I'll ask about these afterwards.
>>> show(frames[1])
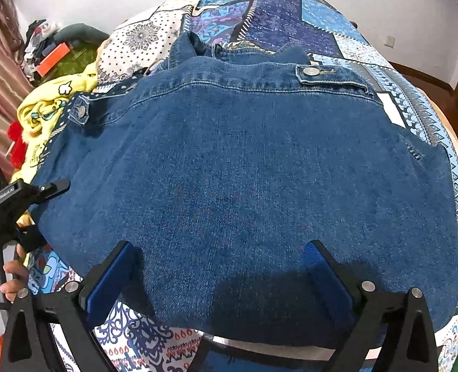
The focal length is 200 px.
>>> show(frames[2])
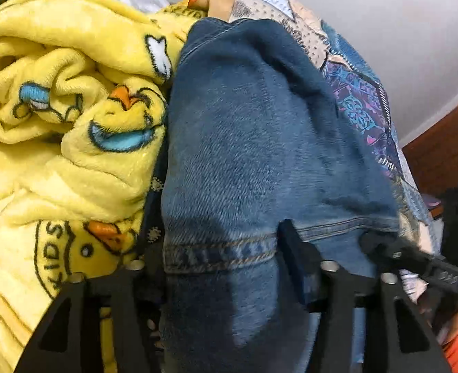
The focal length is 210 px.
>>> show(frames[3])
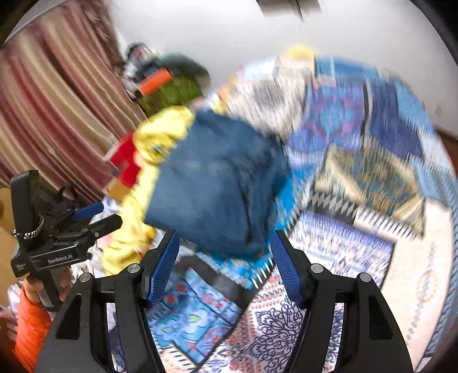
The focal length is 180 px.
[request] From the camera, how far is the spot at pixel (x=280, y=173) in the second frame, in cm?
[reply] 11.3 cm
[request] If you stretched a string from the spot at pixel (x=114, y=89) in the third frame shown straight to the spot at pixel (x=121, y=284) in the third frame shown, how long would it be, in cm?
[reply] 184.2 cm
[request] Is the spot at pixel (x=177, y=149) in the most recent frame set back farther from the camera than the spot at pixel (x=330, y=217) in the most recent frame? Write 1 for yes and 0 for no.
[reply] 1
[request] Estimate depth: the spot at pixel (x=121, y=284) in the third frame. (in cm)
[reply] 6.1 cm
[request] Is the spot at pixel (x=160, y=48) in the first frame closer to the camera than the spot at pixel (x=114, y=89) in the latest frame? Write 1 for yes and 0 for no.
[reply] 1
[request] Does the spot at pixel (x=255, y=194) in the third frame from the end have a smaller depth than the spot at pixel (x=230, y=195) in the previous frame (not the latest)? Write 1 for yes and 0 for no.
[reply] 0
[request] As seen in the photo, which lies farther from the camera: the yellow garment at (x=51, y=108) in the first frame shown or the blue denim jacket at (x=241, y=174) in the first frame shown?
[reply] the yellow garment
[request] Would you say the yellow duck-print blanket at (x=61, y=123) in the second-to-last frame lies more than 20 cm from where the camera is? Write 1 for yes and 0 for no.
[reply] 0
